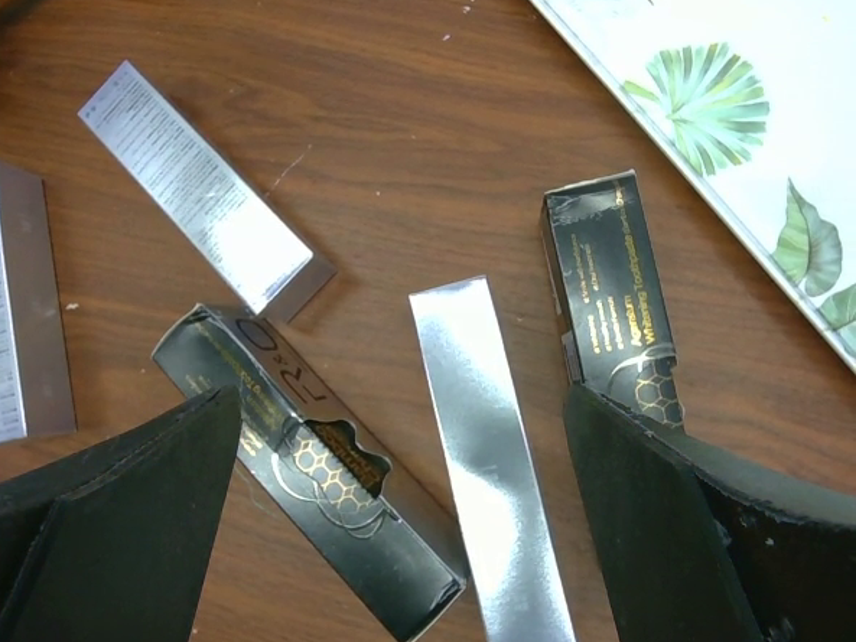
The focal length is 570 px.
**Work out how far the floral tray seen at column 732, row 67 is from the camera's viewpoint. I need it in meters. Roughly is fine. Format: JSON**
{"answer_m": 0.28}

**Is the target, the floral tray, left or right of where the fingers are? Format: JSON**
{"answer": "right"}

